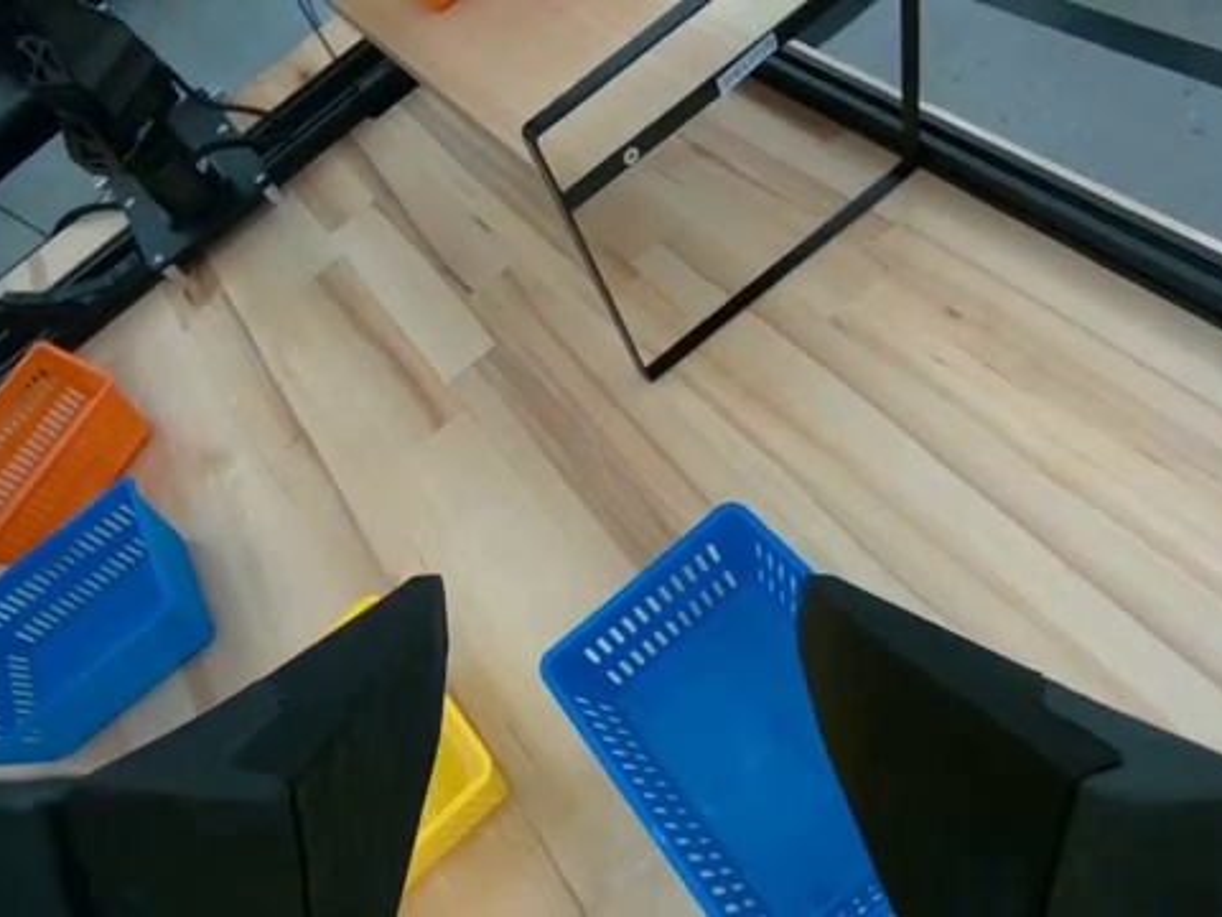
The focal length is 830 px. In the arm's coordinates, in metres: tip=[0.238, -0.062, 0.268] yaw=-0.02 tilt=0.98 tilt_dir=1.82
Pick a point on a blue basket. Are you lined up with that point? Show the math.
Blue basket: at (729, 689)
Where the gripper would land, going straight down: (838, 860)
Offset right in the image ≈ -0.034 m
Offset up in the image ≈ 0.072 m
Image right, in the arm's axes = (cos(yaw), sin(yaw)) = (cos(-0.02), sin(-0.02)) = (1.000, -0.020)
Image up, in the arm's axes = (-sin(yaw), cos(yaw)) = (0.020, 1.000)
Move = offset right × image right + offset up × image up = -0.034 × (1.000, -0.020) + 0.072 × (0.020, 1.000) = (-0.033, 0.073) m
Goal = tip + move = (0.238, -0.062) + (-0.033, 0.073) = (0.205, 0.011) m
Length of the move = √((-0.033)² + 0.073²) = 0.080 m
Lined up (within 0.02 m)? 0.080 ≥ 0.02, so no
